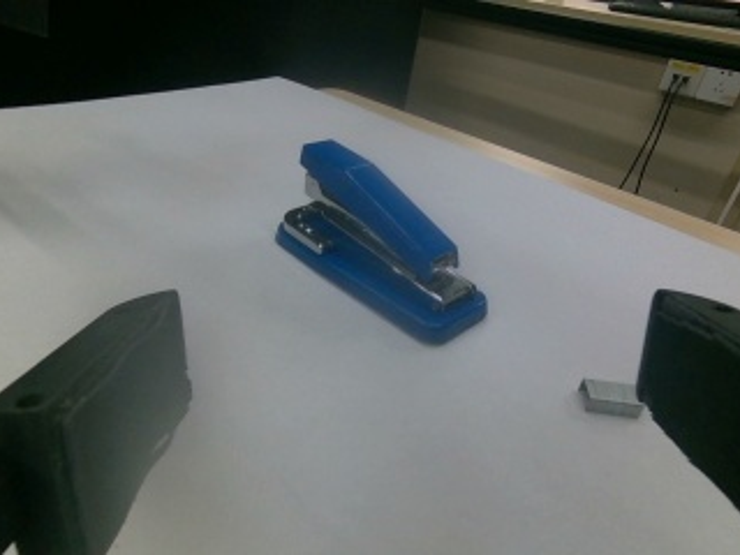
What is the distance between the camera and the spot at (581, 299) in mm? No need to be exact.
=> 294 mm.
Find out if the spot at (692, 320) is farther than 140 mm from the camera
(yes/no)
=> No.
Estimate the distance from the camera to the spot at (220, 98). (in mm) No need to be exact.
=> 559 mm.
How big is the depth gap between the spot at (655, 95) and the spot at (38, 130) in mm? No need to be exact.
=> 858 mm.
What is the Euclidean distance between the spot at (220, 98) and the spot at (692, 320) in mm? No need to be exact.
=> 567 mm.
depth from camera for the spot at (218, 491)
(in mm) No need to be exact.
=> 171 mm.
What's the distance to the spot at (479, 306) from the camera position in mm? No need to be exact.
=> 260 mm.
